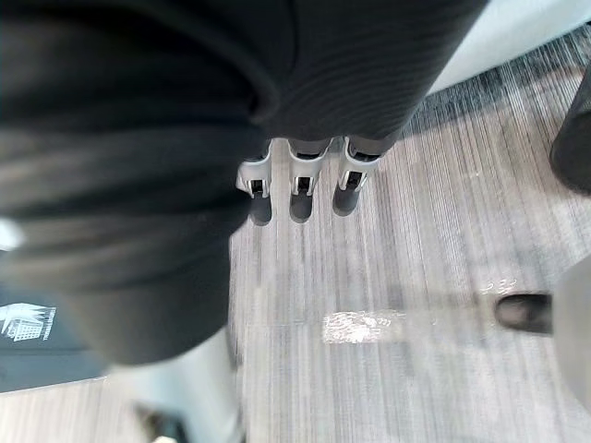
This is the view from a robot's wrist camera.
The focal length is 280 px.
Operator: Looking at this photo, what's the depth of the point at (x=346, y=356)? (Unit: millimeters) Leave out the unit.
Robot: 570
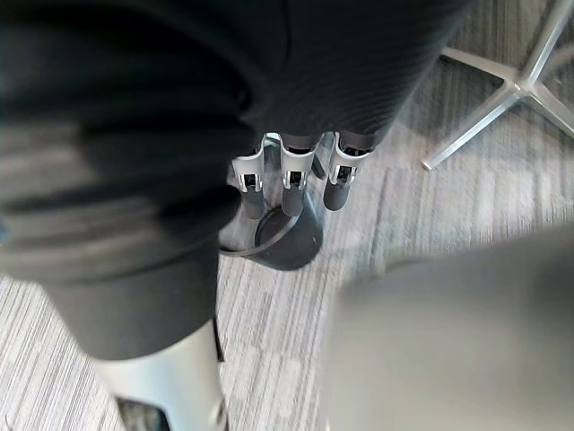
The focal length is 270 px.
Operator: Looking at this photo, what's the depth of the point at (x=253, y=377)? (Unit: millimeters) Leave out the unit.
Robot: 608
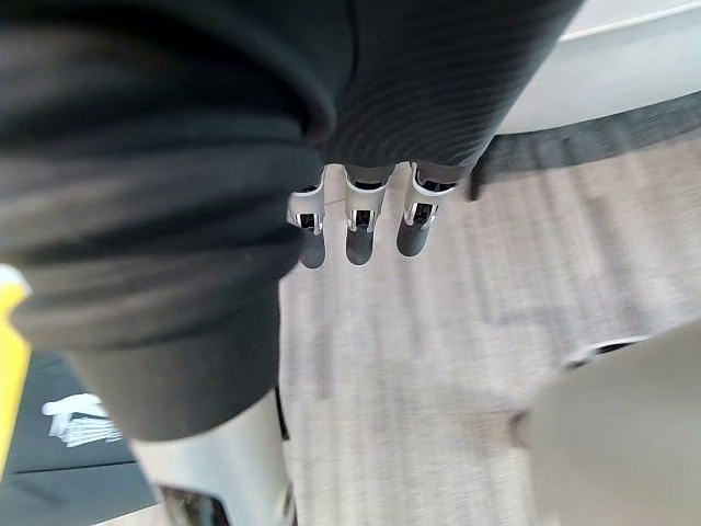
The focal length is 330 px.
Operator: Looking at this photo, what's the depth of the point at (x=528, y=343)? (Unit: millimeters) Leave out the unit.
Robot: 516
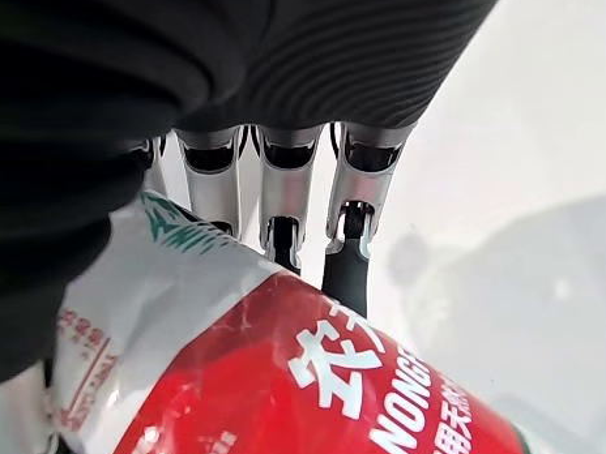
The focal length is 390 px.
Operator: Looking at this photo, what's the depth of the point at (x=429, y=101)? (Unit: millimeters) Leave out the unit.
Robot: 88
